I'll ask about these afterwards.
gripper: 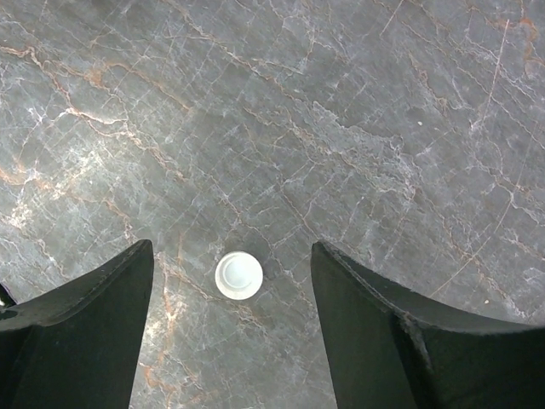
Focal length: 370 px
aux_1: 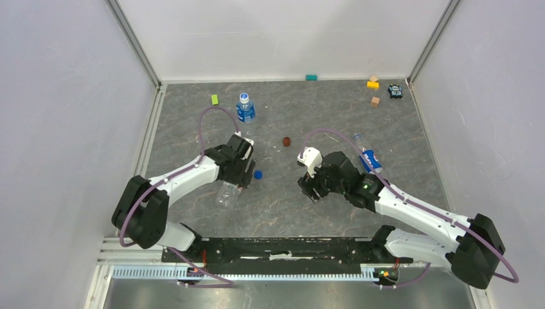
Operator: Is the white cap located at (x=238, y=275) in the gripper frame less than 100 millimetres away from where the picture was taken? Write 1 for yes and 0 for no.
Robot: 0
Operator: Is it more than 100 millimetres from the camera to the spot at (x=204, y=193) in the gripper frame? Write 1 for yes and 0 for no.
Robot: 1
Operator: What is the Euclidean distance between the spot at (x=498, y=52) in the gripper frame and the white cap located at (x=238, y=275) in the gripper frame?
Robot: 242 millimetres
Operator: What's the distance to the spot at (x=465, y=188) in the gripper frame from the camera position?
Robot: 275 millimetres
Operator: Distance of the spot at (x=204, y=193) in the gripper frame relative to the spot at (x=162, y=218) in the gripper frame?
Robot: 33 millimetres
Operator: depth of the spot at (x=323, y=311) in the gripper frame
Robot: 129 millimetres
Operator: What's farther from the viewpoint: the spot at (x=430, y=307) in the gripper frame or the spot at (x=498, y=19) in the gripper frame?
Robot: The spot at (x=498, y=19) in the gripper frame
